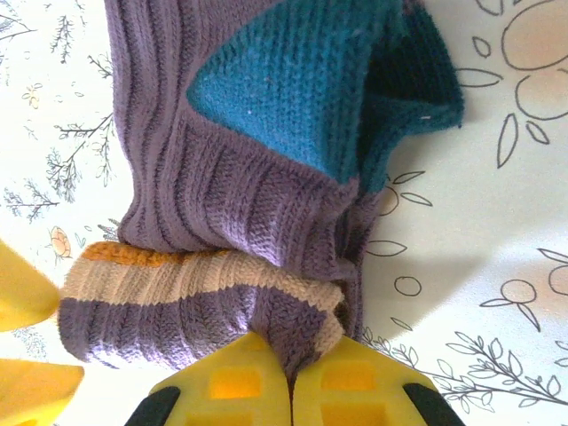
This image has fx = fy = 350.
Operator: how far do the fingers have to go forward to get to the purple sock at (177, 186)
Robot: 1.0cm
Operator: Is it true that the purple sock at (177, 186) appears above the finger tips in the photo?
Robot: yes
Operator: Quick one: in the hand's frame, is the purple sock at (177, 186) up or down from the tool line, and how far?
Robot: up: 4.2cm
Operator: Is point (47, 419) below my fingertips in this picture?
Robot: yes
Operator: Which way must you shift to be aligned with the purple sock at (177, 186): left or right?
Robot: left
